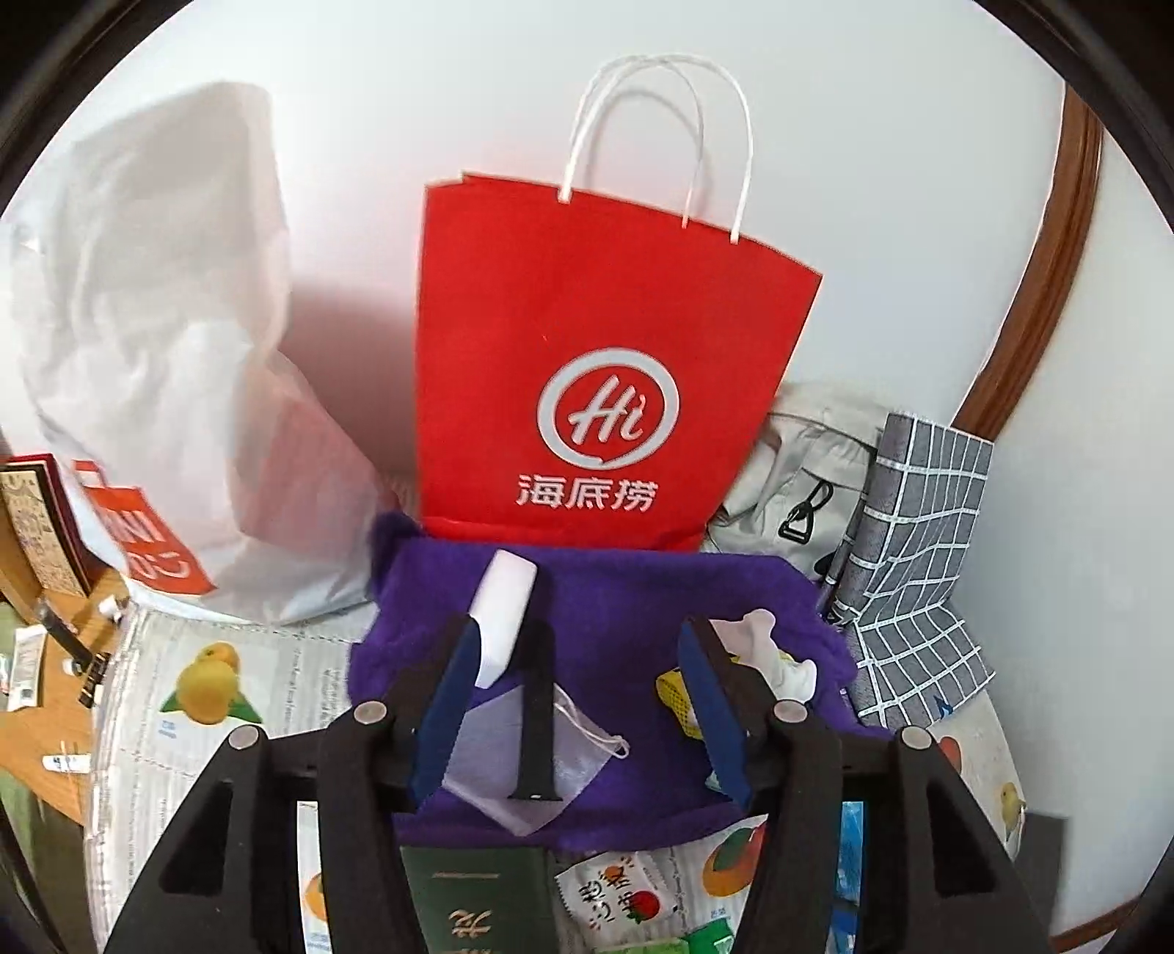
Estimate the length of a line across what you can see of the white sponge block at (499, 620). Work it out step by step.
Physical size ≈ 3.2 cm
Opposite edges: (469, 611), (520, 627)
Size in the image = sqrt((520 - 469)^2 + (627 - 611)^2) = 53 px
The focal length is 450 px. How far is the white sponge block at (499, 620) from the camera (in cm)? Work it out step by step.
Depth = focal length * physical size / size in the image = 450 * 3.2 / 53 = 27.2 cm
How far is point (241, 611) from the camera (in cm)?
22.8
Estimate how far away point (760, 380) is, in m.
0.26
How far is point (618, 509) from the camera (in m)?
0.32
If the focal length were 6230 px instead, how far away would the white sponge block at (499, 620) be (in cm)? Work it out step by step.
Depth = focal length * physical size / size in the image = 6230 * 3.2 / 53 = 376.2 cm
